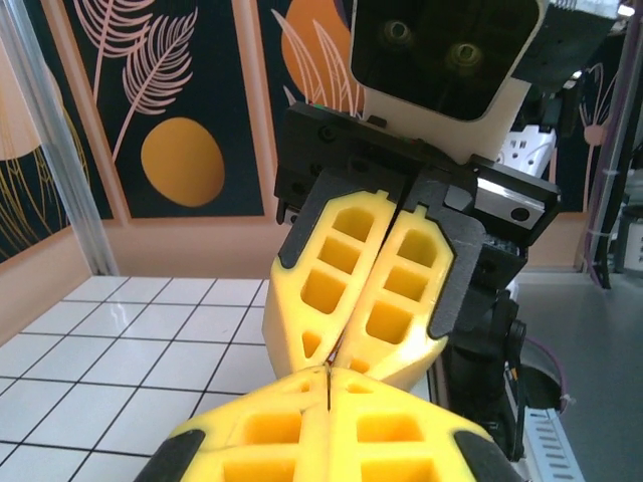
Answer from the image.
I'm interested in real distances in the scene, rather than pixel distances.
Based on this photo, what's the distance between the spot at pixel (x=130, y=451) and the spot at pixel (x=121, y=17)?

69 centimeters

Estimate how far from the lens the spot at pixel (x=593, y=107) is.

62 centimeters

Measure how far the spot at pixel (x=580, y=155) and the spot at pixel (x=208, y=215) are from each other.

70 centimeters

